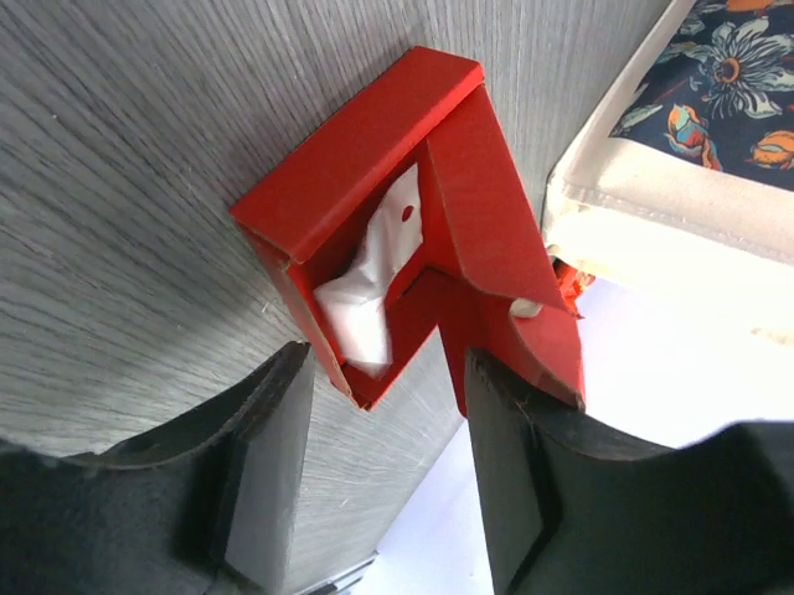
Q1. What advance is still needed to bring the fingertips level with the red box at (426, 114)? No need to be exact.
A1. 4cm

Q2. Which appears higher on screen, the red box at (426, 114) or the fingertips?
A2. the red box at (426, 114)

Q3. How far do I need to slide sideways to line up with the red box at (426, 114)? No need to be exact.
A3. right 1cm

